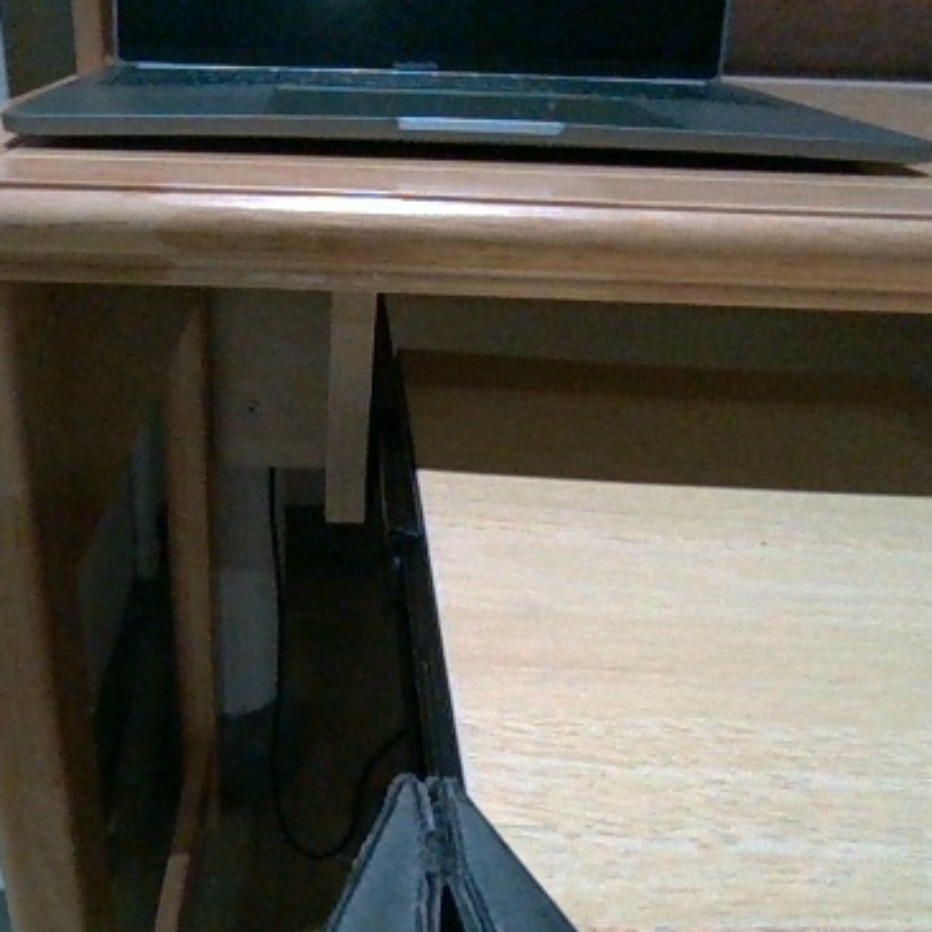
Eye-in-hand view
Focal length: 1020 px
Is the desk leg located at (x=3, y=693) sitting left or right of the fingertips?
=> Left
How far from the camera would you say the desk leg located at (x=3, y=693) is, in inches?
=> 14.6 inches
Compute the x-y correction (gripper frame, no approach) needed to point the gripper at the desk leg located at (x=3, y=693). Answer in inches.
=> 5.0 inches left; 5.7 inches down
